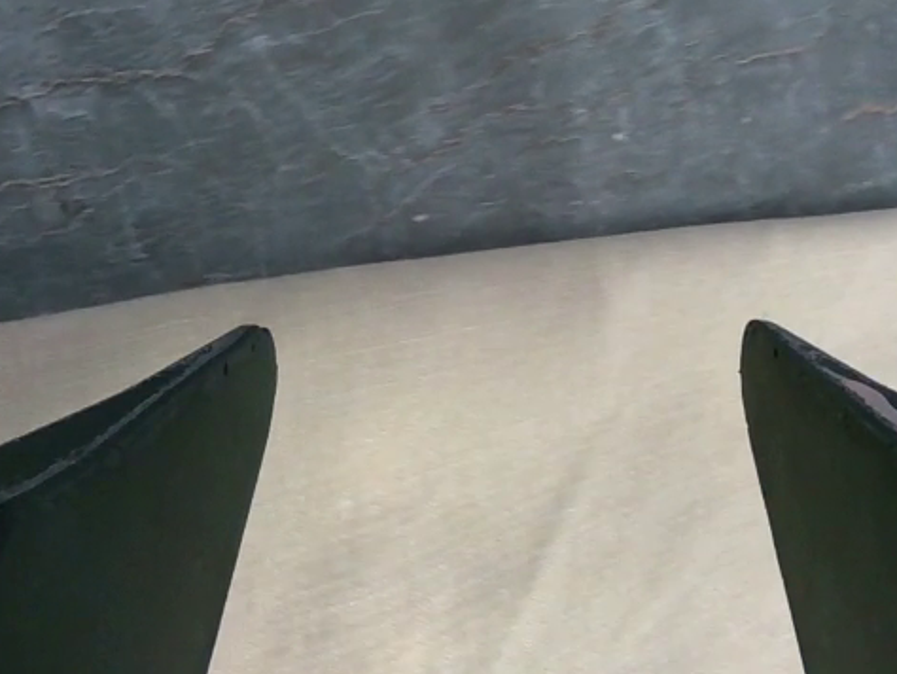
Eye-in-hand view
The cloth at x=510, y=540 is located 10.8cm from the end effector's fingertips.
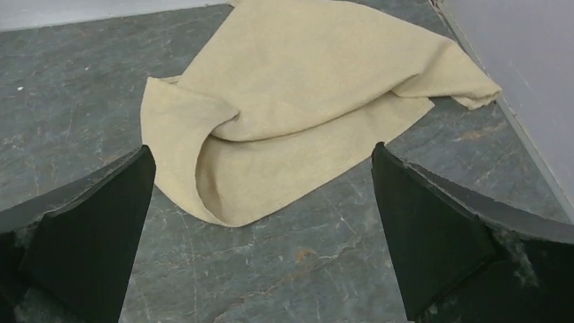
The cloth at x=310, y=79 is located 36.2cm from the end effector's fingertips.
